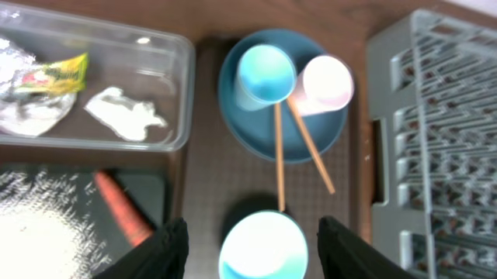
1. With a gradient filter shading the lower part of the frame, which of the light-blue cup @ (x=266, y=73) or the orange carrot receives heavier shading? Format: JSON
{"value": "the orange carrot"}
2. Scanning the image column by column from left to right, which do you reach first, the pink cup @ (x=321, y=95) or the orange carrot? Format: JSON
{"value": "the orange carrot"}
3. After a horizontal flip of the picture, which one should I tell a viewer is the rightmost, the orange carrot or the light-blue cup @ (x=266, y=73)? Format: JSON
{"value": "the orange carrot"}
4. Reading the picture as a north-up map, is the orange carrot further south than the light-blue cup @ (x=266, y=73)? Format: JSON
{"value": "yes"}
